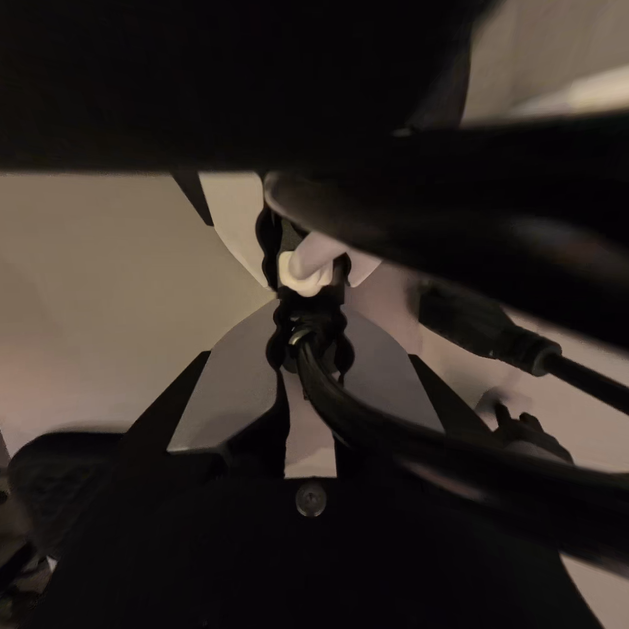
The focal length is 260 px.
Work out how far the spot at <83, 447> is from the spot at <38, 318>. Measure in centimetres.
10.4 cm
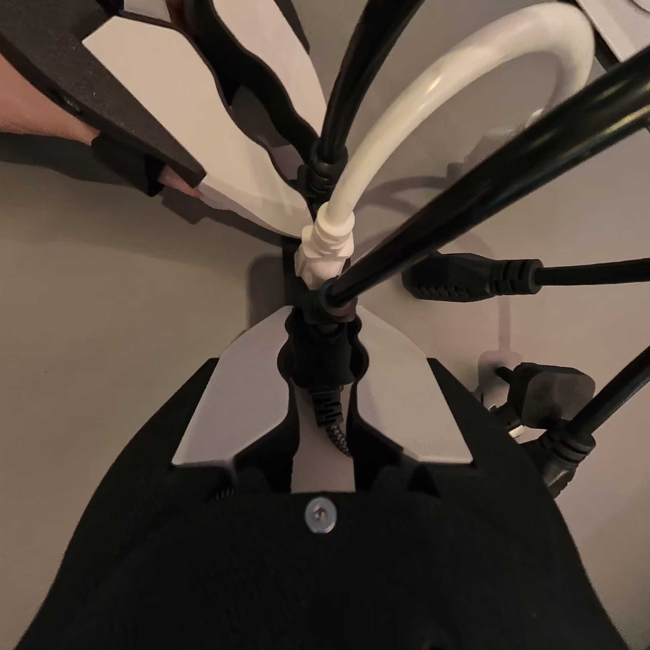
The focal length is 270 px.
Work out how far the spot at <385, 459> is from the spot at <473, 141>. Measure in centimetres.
23.5 cm
